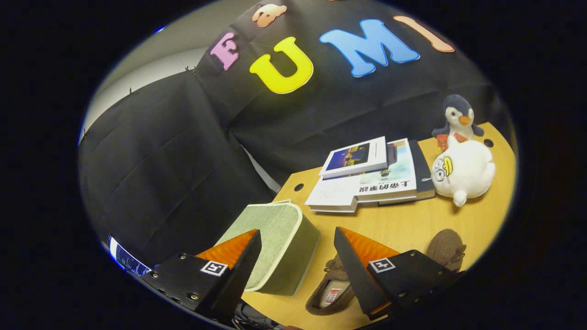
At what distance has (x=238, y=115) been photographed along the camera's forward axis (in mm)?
950

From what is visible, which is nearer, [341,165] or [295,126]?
[341,165]

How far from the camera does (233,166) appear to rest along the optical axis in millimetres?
1094

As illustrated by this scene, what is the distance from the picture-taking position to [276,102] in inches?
29.24

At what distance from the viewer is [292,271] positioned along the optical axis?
11.23 inches

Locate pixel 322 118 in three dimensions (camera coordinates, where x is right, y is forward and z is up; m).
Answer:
(0.115, 0.676, 0.292)

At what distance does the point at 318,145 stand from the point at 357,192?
456mm

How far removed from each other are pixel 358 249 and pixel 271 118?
2.871ft

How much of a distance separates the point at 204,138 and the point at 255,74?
2.146ft

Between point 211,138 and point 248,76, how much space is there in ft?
1.962

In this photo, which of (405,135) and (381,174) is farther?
(405,135)

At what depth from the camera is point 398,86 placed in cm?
39.6

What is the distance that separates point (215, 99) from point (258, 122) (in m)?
0.530

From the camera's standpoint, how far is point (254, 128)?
3.126ft

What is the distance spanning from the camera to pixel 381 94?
46.2 centimetres

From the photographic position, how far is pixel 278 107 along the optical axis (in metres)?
0.760

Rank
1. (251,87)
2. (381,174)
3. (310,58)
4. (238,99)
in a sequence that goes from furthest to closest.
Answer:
(238,99) → (251,87) → (310,58) → (381,174)

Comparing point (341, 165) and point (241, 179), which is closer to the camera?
point (341, 165)

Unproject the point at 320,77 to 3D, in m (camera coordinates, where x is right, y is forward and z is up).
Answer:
(0.099, 0.543, 0.476)

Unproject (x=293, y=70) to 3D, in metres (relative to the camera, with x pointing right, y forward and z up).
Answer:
(-0.023, 0.575, 0.557)

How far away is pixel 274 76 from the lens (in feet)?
2.087

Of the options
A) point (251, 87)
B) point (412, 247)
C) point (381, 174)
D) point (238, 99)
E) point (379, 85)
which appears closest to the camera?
point (412, 247)

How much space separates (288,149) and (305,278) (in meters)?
0.791
